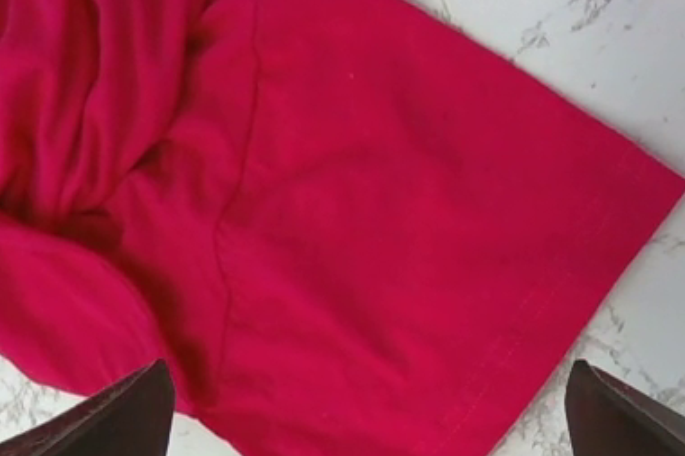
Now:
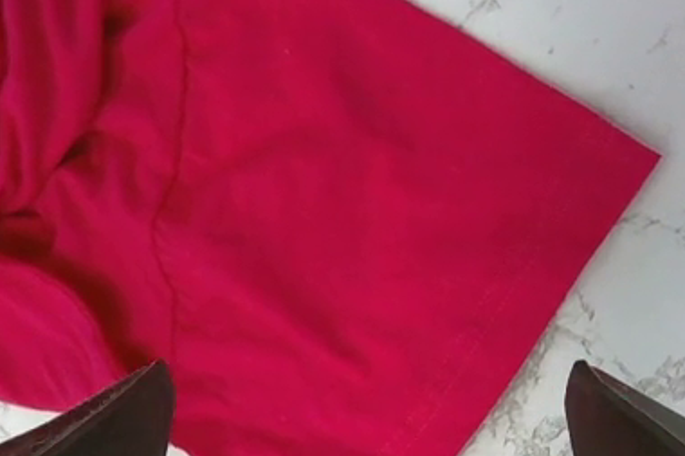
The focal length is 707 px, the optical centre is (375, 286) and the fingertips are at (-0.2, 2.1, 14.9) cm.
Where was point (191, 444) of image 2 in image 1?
[235, 436]
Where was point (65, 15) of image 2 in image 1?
[153, 33]
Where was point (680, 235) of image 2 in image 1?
out of view
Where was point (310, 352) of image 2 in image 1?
[355, 353]
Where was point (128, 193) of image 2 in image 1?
[195, 198]
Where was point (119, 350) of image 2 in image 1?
[173, 343]
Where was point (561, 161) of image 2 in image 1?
[598, 184]
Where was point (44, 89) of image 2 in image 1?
[127, 99]
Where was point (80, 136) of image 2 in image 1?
[154, 143]
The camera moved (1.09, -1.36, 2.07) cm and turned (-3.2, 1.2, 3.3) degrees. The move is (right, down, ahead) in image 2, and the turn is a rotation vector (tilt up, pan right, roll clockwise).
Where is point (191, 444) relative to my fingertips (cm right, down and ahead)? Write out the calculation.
Same point in image 1: (235, 436)
Lens distortion: small
With the camera's turn undone = (235, 436) rotated by (3.2, -1.2, -3.3) degrees = (229, 404)
Parallax in y = 404 - 444 = -40 px
Pixels from centre = 404 - 286 = 118 px
Depth = (focal length * move down - pixels from centre * move ahead) / parallax = (707 * (-1.36) - 118 * 2.07) / (-40) = (-961.52 - 244.26) / (-40) = -1205.78 / (-40) = 30.1 cm
Right of the camera = (x - centre x) * depth / focal length = (191 - 375) * 30.1 / 707 = -7.8 cm
Down from the camera = (y - centre y) * depth / focal length = (444 - 286) * 30.1 / 707 = 6.7 cm
From the fingertips = (right, down, depth) - fingertips = (-7.8, 6.7, 30.1) - (-0.2, 2.1, 14.9) = (-7.6, 4.6, 15.2) cm
Would closing now pinch that exact spot? no
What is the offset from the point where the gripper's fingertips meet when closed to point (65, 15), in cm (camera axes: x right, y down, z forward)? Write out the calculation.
Same point in image 1: (153, 33)
Lens distortion: small
With the camera's turn undone = (153, 33) rotated by (3.2, -1.2, -3.3) degrees = (116, 0)
Parallax in x = 116 - 65 = 51 px
Pixels from centre = 116 - 375 = -259 px
Depth = (focal length * move right - pixels from centre * move ahead) / parallax = (707 * 1.09 - (-259) * 2.07) / 51 = (770.63 - (-536.13)) / 51 = 1306.76 / 51 = 25.6 cm
Right of the camera ≈ -11.4 cm
Down from the camera ≈ -10.0 cm
From the fingertips = (right, down, depth) - fingertips = (-11.4, -10.0, 25.6) - (-0.2, 2.1, 14.9) = (-11.2, -12.1, 10.7) cm
Would closing now pinch that exact spot? no
